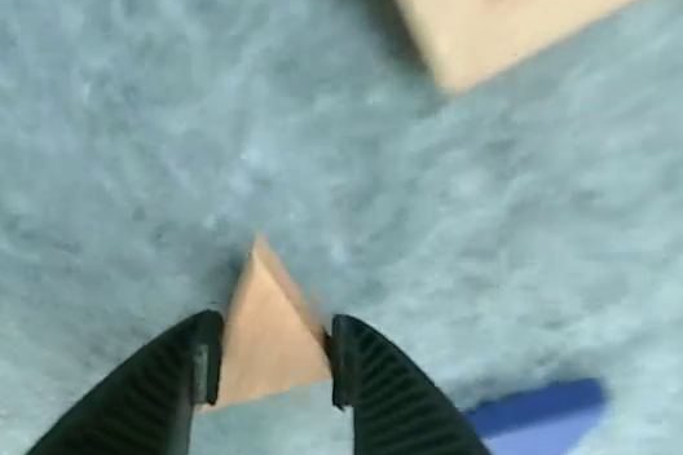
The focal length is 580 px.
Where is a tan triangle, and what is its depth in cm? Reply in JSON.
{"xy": [265, 338], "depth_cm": 11.2}
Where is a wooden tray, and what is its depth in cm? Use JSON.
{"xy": [503, 34], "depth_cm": 8.3}
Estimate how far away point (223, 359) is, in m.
0.115
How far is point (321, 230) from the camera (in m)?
0.112
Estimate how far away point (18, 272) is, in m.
0.121
